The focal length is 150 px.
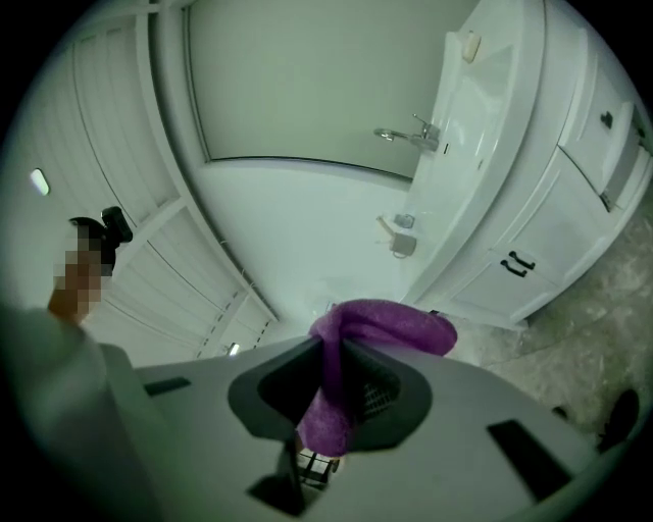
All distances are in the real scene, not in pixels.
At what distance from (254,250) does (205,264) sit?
84.0cm

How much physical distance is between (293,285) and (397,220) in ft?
5.250

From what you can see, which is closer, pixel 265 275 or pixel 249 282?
pixel 265 275

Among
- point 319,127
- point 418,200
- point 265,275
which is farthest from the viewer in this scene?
point 265,275

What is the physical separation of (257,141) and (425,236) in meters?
1.218

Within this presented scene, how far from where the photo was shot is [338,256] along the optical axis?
4.091 ft

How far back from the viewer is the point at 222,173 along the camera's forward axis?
1.001 m

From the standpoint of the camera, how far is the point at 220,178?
104.8cm

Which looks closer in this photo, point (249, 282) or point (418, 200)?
point (418, 200)

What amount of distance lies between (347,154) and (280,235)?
849 mm

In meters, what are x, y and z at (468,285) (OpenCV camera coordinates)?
(0.444, 0.086, 0.391)

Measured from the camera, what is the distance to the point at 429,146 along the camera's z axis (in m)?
0.477

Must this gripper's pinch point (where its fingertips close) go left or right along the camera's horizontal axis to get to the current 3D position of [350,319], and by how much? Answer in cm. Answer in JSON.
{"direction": "right", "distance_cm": 2.2}

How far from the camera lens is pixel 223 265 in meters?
2.054

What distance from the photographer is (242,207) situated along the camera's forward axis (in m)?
1.217

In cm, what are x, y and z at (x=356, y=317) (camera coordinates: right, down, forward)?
(2.0, 4.4, 11.1)

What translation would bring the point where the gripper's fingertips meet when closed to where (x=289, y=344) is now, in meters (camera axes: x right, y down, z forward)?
(-0.018, 0.000, -0.020)

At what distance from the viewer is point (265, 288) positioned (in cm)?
243.2

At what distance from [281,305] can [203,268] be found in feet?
5.033

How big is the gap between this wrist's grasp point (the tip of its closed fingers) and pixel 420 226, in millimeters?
665

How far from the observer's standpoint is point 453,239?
294 mm

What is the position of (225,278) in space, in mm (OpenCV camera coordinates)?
(-1637, 311, 2139)

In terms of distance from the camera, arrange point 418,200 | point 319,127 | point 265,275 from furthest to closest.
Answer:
point 265,275
point 319,127
point 418,200

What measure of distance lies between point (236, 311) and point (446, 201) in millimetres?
2816

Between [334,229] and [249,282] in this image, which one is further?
[249,282]

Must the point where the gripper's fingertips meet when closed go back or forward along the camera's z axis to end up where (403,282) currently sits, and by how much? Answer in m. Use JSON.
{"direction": "forward", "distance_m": 0.472}

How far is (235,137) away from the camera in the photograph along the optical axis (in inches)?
34.85
